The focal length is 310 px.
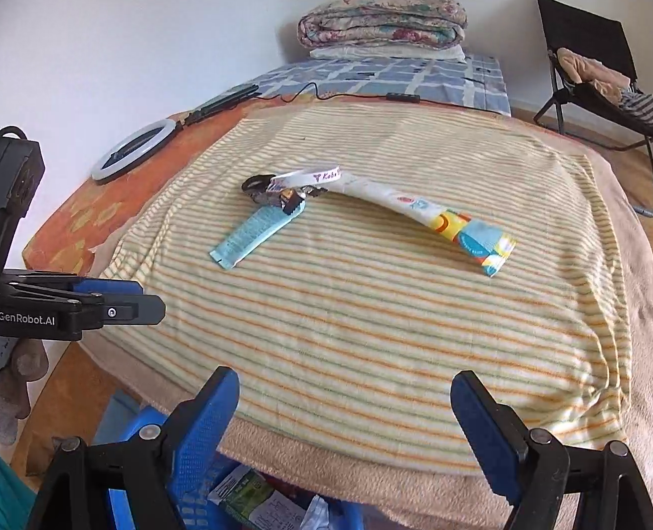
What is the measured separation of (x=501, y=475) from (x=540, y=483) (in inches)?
0.63

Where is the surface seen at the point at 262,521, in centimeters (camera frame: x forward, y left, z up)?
(29.8, 9.1, -33.8)

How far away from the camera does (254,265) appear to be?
259mm

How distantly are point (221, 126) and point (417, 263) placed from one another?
55.0 centimetres

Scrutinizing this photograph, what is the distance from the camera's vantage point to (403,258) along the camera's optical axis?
24.2 cm

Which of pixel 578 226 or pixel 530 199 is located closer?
pixel 578 226

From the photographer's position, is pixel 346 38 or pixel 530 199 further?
pixel 346 38

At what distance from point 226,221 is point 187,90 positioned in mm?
893

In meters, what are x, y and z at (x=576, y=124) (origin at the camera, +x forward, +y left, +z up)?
(1.176, -1.382, 0.831)

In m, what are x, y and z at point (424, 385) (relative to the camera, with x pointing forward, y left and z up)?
(0.173, -0.060, -0.074)

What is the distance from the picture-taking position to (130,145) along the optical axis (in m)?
0.663

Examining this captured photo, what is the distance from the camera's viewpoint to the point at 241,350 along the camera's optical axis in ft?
0.684

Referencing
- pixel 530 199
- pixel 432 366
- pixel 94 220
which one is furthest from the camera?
pixel 94 220

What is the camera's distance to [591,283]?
0.187 metres

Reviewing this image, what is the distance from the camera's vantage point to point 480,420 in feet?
0.256

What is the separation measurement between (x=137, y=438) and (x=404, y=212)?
240 millimetres

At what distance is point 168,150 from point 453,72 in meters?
0.908

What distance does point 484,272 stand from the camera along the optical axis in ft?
0.723

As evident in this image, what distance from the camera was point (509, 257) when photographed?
0.228 meters

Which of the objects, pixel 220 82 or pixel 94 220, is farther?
pixel 220 82

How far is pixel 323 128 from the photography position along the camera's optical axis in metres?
0.430

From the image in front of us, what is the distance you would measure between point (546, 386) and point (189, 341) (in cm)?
26.2

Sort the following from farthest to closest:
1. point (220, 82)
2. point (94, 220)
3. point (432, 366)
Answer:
point (220, 82) > point (94, 220) > point (432, 366)
